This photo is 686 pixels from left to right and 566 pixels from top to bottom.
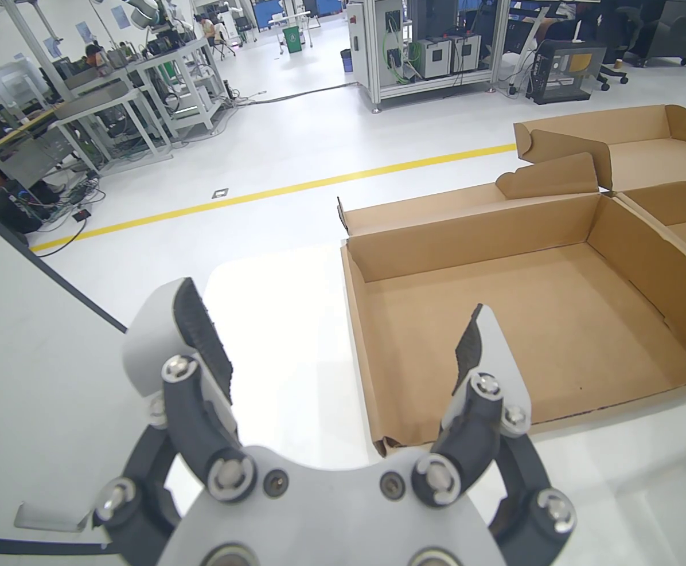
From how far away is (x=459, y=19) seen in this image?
2794 mm

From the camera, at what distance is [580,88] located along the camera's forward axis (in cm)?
227.0

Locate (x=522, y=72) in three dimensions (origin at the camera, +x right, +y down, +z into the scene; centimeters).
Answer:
(162.0, -190.3, 244.1)

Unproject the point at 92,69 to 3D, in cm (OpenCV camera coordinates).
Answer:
(-245.7, -211.1, 242.1)

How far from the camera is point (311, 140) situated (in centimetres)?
241.4

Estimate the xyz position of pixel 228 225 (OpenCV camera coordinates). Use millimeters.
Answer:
(-741, -376, 1756)

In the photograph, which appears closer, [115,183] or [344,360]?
[344,360]

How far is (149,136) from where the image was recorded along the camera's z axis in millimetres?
2847

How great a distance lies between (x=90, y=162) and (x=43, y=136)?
0.423 metres

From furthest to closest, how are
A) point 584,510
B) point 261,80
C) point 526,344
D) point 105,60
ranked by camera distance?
point 261,80
point 105,60
point 526,344
point 584,510

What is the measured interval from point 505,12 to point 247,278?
10.375 feet

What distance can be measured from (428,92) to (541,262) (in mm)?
3134

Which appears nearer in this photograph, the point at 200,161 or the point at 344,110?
the point at 200,161

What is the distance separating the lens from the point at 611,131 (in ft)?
1.574

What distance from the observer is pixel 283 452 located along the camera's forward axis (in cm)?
24.2

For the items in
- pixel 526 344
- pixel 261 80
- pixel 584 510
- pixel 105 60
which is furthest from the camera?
pixel 261 80

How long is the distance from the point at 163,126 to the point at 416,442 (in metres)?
3.742

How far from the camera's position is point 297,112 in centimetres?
292.4

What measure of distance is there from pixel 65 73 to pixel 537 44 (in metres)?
4.387

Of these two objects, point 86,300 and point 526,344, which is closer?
point 526,344

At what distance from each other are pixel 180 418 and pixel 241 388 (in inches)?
9.61

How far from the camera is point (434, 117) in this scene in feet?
7.710

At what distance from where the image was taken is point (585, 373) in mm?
247
